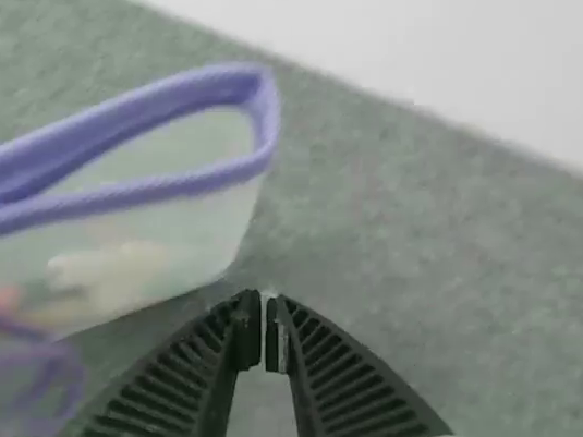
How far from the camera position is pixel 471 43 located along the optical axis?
0.42m

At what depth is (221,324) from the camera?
0.383 ft

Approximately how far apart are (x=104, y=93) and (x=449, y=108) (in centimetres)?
31.1

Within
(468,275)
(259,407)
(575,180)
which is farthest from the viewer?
(575,180)

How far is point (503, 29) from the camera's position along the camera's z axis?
16.10 inches

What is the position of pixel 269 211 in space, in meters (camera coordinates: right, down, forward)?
(-0.016, -0.005, 0.359)

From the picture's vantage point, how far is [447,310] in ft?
1.15

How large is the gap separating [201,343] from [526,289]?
340 millimetres

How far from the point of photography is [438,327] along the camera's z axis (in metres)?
0.34

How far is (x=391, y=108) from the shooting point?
0.46 meters

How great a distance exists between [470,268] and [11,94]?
36.2 centimetres

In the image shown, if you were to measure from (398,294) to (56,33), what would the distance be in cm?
33.8

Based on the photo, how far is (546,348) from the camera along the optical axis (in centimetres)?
35.6

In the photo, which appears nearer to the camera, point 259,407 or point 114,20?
point 259,407

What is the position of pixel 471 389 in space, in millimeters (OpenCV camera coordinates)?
(118, 113, 325)

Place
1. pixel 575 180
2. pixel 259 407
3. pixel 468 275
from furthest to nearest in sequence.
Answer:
pixel 575 180
pixel 468 275
pixel 259 407

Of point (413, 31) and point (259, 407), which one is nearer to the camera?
point (259, 407)

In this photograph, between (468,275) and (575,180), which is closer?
(468,275)

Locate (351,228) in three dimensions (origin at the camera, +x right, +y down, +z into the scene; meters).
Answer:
(0.045, 0.007, 0.368)

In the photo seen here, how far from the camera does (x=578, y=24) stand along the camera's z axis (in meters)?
0.39

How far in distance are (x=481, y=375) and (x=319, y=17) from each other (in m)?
0.32

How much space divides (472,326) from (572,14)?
0.857 ft

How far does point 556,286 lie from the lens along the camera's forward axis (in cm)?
38.8
